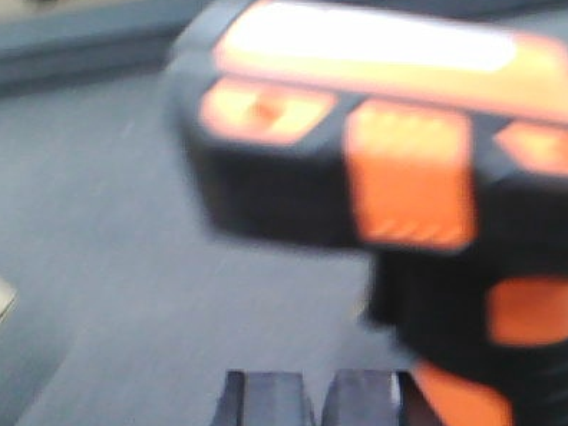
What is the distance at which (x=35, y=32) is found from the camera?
80.9 centimetres

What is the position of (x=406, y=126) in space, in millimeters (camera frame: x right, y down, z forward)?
(27, -19, 153)

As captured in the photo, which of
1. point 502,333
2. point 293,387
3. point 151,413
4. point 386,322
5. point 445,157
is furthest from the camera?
point 151,413

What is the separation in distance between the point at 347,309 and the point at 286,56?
23.1 cm

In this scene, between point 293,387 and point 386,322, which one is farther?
point 386,322

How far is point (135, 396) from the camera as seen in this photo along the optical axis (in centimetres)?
35.3

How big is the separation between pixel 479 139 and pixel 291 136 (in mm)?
40

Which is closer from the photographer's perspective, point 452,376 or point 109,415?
point 452,376

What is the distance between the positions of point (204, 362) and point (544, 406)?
21.7cm

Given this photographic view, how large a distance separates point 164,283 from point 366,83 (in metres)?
0.302

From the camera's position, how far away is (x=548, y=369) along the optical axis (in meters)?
0.173

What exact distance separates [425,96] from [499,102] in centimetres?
1.7

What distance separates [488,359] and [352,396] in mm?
82

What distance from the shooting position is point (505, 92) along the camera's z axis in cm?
15.5

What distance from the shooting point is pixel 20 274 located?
0.489m

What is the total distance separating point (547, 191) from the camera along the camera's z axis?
5.67 inches

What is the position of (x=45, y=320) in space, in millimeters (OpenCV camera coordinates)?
(-142, 65, 432)

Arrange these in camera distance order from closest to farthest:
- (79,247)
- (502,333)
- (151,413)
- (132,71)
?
(502,333), (151,413), (79,247), (132,71)

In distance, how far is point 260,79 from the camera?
0.163 metres

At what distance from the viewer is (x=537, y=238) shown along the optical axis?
0.491 feet

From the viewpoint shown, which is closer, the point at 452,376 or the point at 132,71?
the point at 452,376

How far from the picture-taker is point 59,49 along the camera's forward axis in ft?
2.627

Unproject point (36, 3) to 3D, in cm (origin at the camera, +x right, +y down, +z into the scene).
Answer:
(-27.4, -23.3, 81.5)
